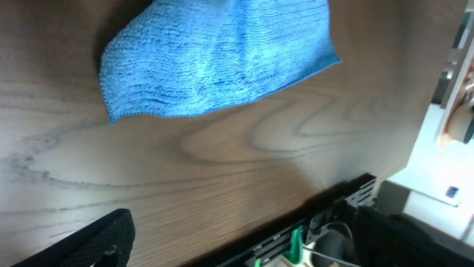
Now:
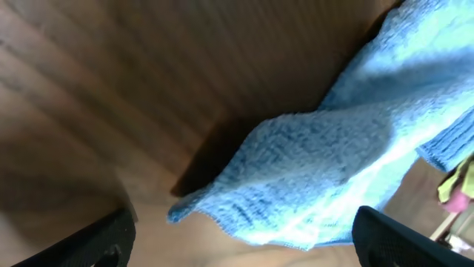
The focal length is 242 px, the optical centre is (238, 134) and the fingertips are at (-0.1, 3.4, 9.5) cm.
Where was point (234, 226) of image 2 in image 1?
[161, 110]
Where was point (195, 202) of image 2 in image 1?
[112, 108]
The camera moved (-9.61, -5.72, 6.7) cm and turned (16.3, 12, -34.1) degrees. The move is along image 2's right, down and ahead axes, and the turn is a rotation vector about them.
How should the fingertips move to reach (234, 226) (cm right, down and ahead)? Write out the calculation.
In image 1: (161, 110)
Lens distortion: small
With the camera's turn undone = (161, 110) rotated by (-16.3, -12, 34.1) degrees = (114, 119)
Disparity in x = 114 − 234 = -120 px
Pixels from centre = 114 − 238 = -124 px
Depth = (focal length × move right − pixels from centre × move ahead) ÷ disparity = (242 × (-9.61) − (-124) × 6.7) ÷ (-120) = (-2325.62 − (-830.8)) ÷ (-120) = -1494.82 ÷ (-120) = 12.5 cm
Right of the camera = (x − centre x) × depth ÷ focal length = (234 − 238) × 12.5 ÷ 242 = -0.2 cm
Down from the camera = (y − centre y) × depth ÷ focal length = (226 − 134) × 12.5 ÷ 242 = 4.8 cm
From the fingertips = (right, down, depth) − fingertips = (-0.2, 4.8, 12.5) − (-0.1, 3.4, 9.5) = (-0.1, 1.4, 3.0) cm
Between the fingers? no
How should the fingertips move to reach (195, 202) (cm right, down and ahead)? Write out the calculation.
In image 1: (112, 108)
Lens distortion: small
With the camera's turn undone = (112, 108) rotated by (-16.3, -12, 34.1) degrees = (69, 86)
Disparity in x = 69 − 195 = -126 px
Pixels from centre = 69 − 238 = -169 px
Depth = (focal length × move right − pixels from centre × move ahead) ÷ disparity = (242 × (-9.61) − (-169) × 6.7) ÷ (-126) = (-2325.62 − (-1132.3)) ÷ (-126) = -1193.32 ÷ (-126) = 9.5 cm
Right of the camera = (x − centre x) × depth ÷ focal length = (195 − 238) × 9.5 ÷ 242 = -1.7 cm
Down from the camera = (y − centre y) × depth ÷ focal length = (202 − 134) × 9.5 ÷ 242 = 2.7 cm
From the fingertips = (right, down, depth) − fingertips = (-1.7, 2.7, 9.5) − (-0.1, 3.4, 9.5) = (-1.6, -0.7, 0.0) cm
Between the fingers? yes
